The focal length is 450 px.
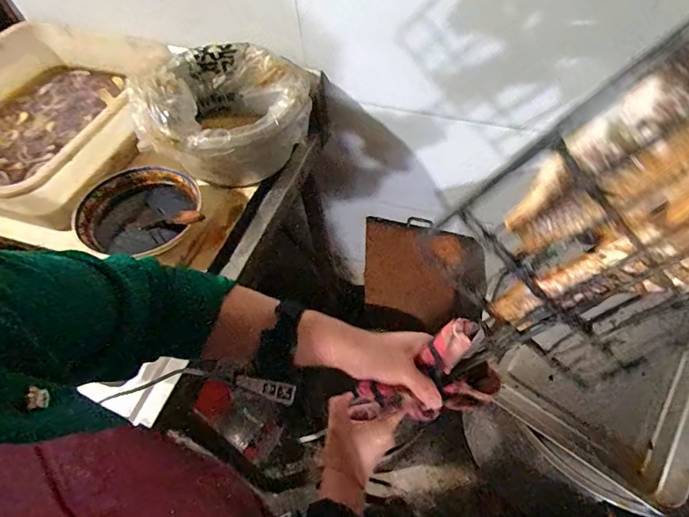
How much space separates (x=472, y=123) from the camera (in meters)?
0.901

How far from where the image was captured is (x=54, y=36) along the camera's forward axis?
0.979 m

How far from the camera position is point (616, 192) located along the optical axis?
1.081ft

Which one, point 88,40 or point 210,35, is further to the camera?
point 210,35

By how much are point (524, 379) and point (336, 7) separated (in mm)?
741

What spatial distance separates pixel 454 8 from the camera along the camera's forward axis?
753 millimetres

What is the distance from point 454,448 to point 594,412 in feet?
2.462

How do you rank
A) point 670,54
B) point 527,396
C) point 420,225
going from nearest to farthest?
point 670,54 < point 527,396 < point 420,225

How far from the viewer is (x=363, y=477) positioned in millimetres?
535

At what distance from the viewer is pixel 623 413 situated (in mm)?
648

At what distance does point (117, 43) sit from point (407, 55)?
61.7 centimetres

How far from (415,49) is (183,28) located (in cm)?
62.4

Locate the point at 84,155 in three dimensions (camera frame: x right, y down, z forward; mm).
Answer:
(-453, -182, 838)

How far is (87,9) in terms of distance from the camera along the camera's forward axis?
109.6 cm

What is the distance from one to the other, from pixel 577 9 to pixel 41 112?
1051 mm

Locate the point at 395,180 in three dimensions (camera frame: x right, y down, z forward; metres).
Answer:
(0.133, -0.202, 1.142)

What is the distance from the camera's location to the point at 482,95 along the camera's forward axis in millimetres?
844

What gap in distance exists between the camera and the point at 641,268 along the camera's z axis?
0.358 m

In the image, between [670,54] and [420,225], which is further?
[420,225]

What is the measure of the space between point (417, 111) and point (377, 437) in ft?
2.198

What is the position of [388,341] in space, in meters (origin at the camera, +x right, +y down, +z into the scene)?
(0.049, 0.089, 0.478)

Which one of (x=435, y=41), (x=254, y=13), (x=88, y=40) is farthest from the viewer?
(x=254, y=13)

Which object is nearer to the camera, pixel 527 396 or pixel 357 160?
pixel 527 396
